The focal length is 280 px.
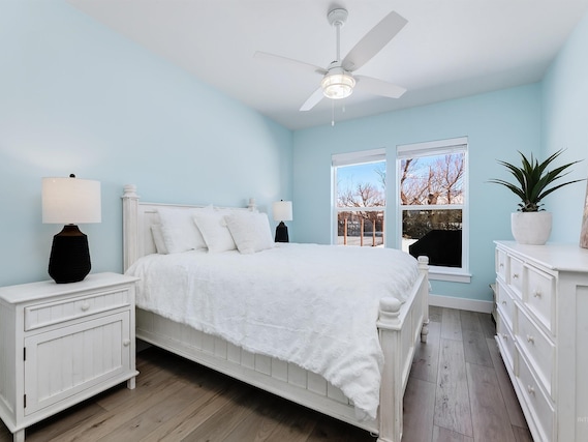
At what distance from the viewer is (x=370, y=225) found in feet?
13.8

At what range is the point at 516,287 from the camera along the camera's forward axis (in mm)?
1719

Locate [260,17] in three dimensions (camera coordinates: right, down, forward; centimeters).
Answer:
(-25, -154, 209)

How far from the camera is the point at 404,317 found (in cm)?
136

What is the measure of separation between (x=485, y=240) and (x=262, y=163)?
10.1ft

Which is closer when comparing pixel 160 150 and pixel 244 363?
pixel 244 363

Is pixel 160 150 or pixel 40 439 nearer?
pixel 40 439

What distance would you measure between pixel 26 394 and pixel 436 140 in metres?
4.34

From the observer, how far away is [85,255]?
1.76 meters

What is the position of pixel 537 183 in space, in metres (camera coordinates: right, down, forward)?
(1.71, -0.26, 1.92)

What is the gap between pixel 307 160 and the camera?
4611 millimetres

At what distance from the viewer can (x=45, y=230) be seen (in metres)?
1.87

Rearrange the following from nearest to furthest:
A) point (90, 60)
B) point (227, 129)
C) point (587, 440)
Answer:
1. point (587, 440)
2. point (90, 60)
3. point (227, 129)

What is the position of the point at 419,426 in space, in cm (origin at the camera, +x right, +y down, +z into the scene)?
(68, 111, 148)

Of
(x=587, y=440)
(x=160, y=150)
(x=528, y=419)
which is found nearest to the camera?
(x=587, y=440)

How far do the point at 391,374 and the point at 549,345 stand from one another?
0.68m

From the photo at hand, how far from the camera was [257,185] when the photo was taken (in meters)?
3.93

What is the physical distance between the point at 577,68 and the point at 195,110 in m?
3.40

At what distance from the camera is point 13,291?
1535 mm

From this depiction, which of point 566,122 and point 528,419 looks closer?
point 528,419

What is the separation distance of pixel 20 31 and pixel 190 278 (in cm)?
192

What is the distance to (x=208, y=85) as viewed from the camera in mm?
3125

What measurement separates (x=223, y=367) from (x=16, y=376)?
3.37ft
